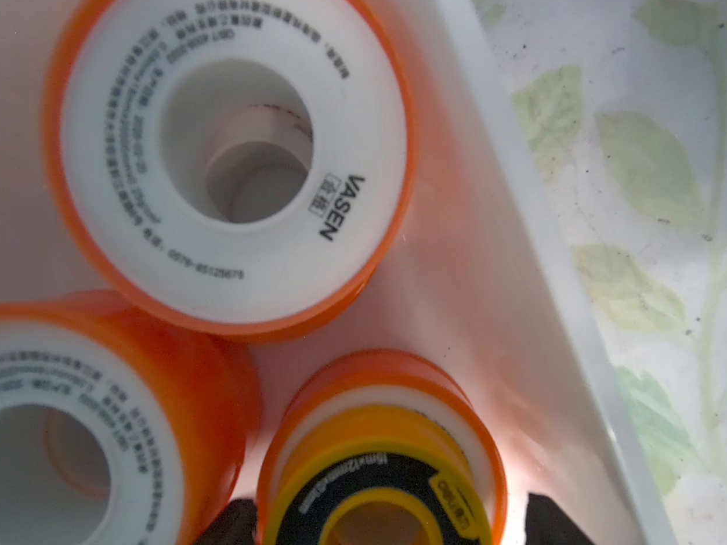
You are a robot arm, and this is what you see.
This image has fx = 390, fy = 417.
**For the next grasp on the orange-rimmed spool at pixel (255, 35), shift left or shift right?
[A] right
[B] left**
[B]

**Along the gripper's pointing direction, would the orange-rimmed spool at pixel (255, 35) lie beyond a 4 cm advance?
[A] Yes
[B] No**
[B]

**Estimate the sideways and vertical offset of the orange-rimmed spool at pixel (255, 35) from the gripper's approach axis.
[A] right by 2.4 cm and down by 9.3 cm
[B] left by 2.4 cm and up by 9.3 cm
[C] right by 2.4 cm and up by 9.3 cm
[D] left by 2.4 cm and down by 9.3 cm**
[B]

